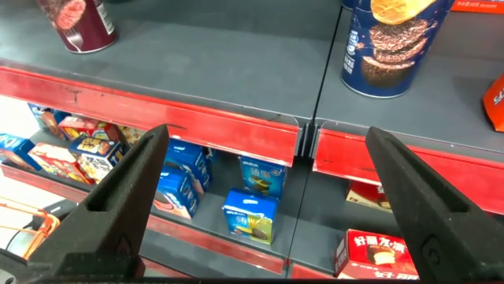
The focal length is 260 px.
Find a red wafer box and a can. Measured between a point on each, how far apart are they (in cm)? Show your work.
Red wafer box: pixel (373, 257), depth ≈ 42.6 cm
Can: pixel (394, 27), depth ≈ 19.9 cm
Offset in the image plane ≈ 29.7 cm
Depth offset = 42.6 - 19.9 = 22.7 cm
Total distance = sqrt(offset in the image plane^2 + depth offset^2) = sqrt(29.7^2 + 22.7^2) = 37.4 cm
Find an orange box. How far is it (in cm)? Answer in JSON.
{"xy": [494, 95], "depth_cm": 21.3}
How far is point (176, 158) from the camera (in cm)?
55.4
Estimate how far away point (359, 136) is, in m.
0.222
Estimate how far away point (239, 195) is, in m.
0.493
